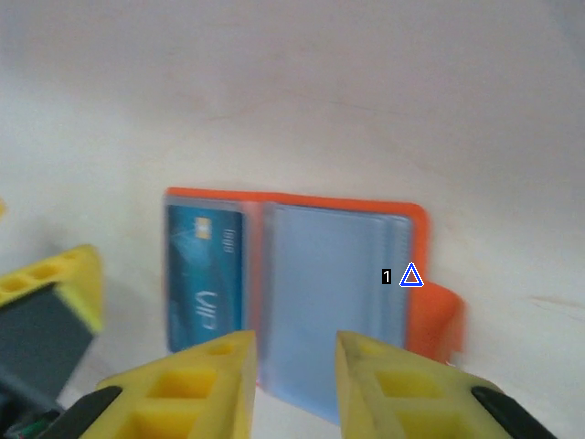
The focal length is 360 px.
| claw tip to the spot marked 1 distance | 7 cm |
